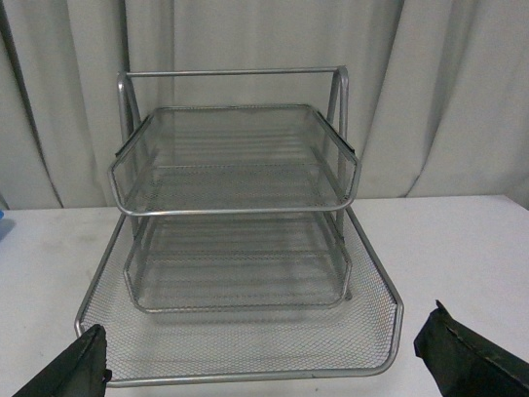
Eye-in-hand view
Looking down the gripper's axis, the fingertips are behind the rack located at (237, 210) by 26 centimeters.
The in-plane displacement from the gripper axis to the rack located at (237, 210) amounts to 1 centimeter to the right and 9 centimeters down.
